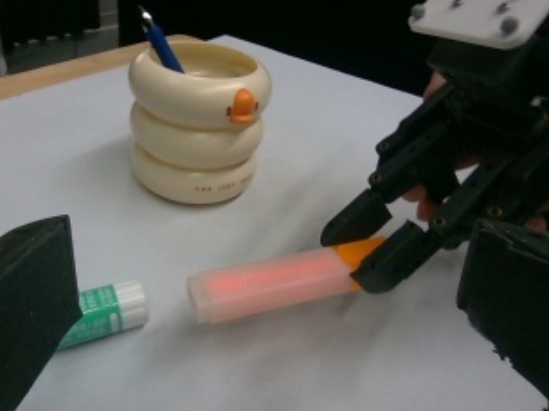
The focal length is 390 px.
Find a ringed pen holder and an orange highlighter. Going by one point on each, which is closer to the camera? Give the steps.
Ringed pen holder: pixel (197, 127), depth: about 26.0 cm
Orange highlighter: pixel (234, 292), depth: about 18.1 cm
Comparison: 18.1 < 26.0
Closer to the camera: orange highlighter
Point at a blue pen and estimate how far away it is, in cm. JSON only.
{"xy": [155, 35], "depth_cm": 27.2}
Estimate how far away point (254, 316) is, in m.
0.23
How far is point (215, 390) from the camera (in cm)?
19.4
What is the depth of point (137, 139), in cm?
28.6
